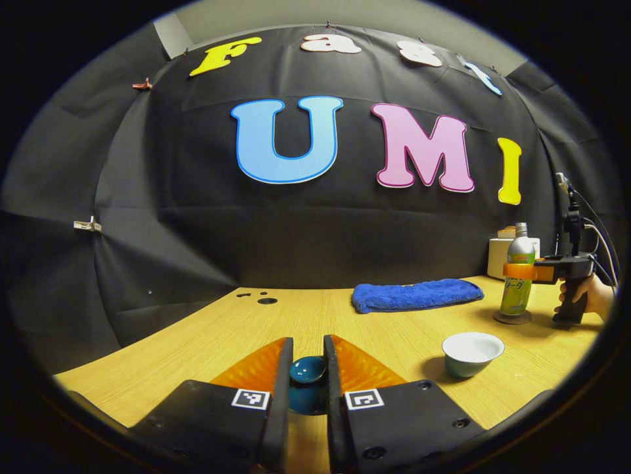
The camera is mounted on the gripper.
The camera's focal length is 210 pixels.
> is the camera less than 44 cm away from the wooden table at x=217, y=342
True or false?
true
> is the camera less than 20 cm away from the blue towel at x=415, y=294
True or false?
false
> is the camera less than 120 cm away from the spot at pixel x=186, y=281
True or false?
true
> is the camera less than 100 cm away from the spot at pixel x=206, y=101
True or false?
true
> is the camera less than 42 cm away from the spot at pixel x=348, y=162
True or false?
false
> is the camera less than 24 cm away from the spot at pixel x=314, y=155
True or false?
false
